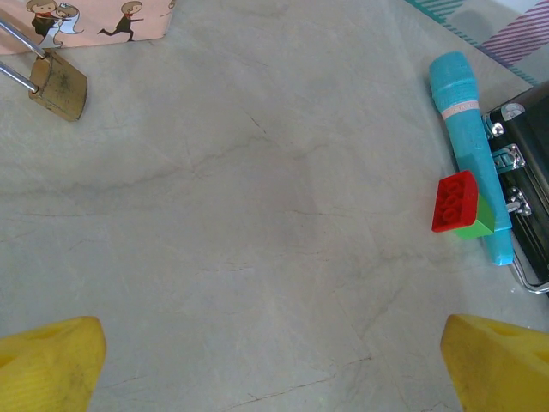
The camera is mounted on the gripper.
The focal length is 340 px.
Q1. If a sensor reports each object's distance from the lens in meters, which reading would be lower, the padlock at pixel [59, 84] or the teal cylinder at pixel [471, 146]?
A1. the padlock

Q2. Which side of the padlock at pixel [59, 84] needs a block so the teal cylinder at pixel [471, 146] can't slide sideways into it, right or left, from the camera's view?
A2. right

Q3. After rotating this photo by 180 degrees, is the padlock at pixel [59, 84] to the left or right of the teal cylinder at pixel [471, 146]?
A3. right

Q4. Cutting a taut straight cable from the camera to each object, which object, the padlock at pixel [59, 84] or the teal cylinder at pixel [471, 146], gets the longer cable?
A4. the teal cylinder

